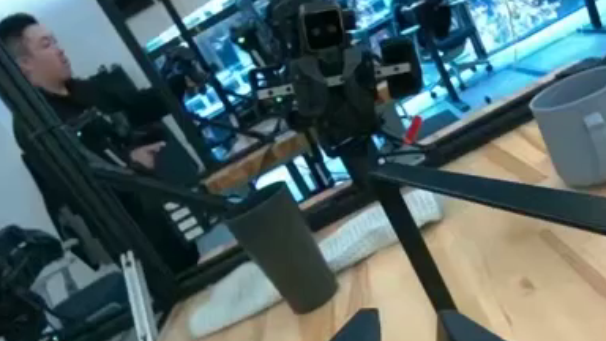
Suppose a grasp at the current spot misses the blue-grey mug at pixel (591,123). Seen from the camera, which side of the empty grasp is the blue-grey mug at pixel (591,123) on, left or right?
right
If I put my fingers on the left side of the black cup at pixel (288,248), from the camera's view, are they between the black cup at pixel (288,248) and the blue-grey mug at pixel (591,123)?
no
